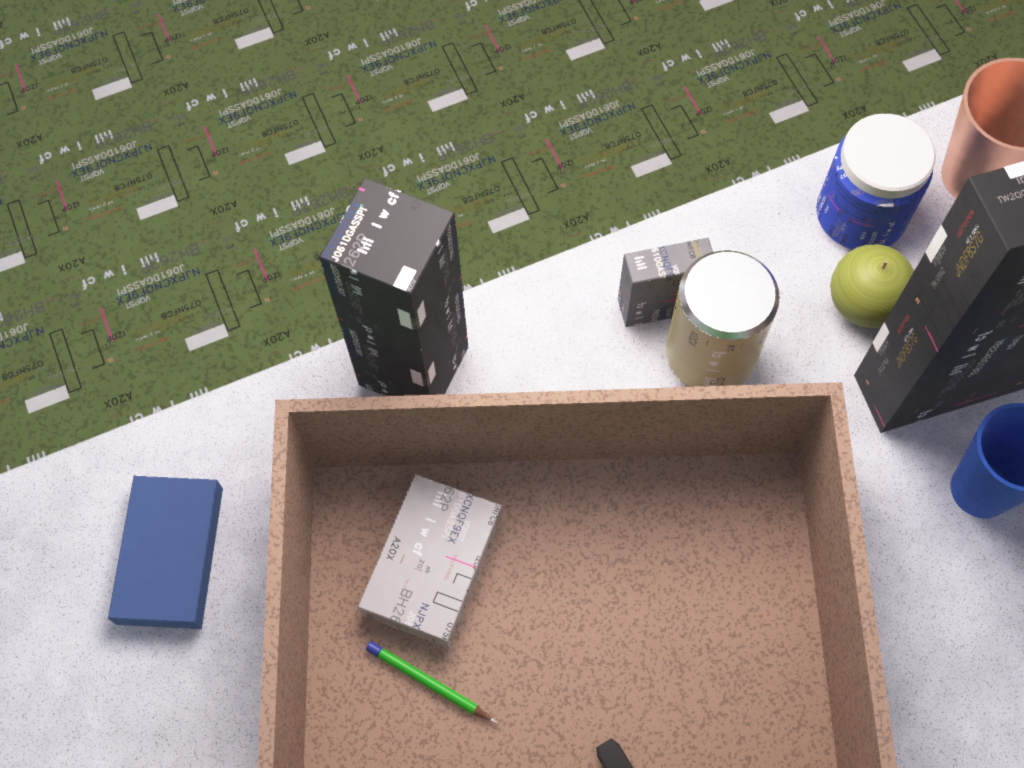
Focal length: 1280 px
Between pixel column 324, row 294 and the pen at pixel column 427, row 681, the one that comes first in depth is the pen at pixel column 427, row 681.
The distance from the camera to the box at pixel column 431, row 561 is 94.9cm.
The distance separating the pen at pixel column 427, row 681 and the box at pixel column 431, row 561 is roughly 8.7cm.
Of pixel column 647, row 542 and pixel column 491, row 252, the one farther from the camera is pixel column 491, row 252.
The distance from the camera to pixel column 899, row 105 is 195.8cm.
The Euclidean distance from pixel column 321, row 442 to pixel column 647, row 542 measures 25.9cm.
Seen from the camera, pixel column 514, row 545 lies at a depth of 98.0cm.
